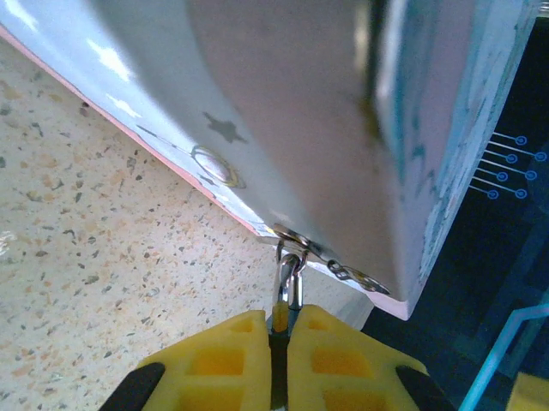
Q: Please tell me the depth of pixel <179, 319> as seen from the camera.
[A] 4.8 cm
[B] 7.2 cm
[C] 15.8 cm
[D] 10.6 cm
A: C
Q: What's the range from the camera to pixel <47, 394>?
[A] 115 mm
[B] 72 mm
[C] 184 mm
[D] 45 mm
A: A
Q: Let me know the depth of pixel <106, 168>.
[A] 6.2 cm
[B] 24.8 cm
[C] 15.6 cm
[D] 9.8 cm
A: D
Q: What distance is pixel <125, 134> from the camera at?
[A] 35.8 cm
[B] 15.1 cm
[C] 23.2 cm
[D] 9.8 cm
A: D
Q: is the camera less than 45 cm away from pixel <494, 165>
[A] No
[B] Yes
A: A
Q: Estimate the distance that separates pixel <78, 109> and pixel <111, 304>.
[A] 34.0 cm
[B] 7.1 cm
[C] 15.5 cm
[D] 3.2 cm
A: B
